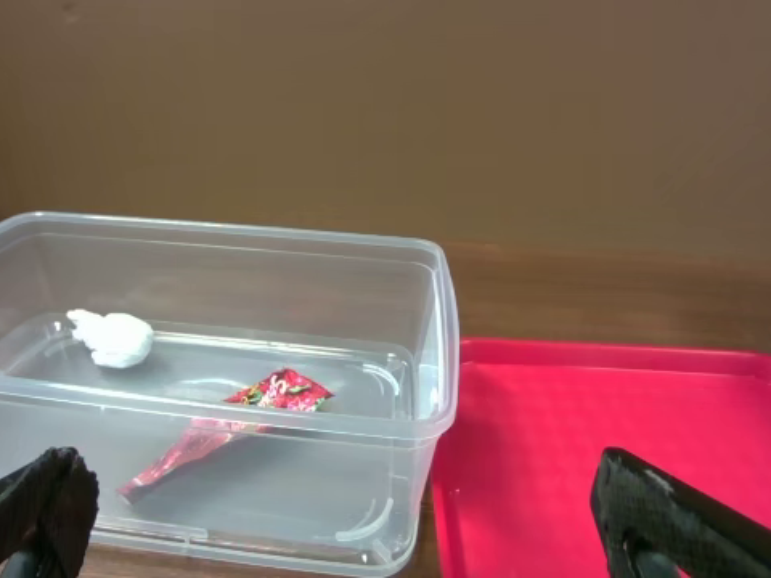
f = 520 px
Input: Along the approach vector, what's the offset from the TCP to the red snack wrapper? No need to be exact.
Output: 0.21 m.
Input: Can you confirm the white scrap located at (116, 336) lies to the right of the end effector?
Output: no
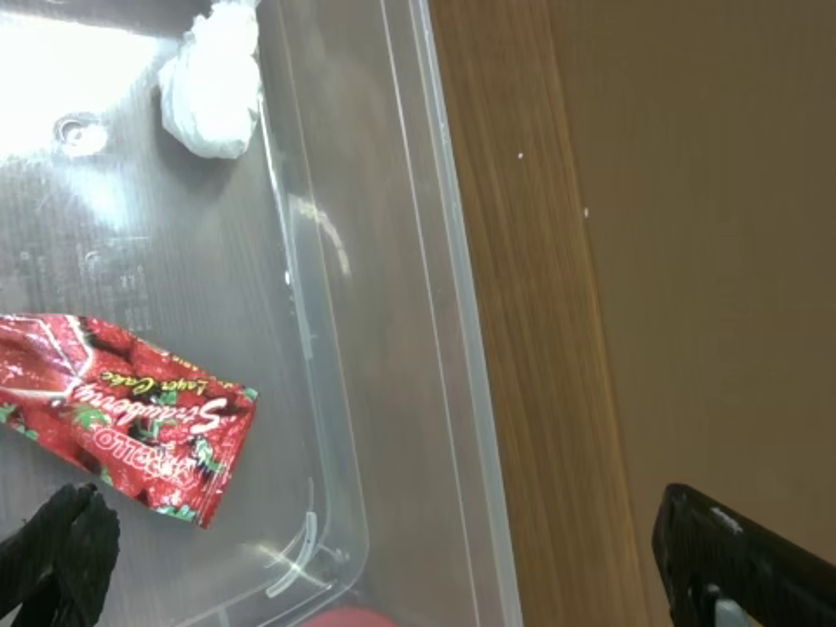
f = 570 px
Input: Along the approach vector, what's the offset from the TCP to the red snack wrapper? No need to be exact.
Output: 0.09 m.
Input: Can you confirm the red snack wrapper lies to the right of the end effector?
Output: no
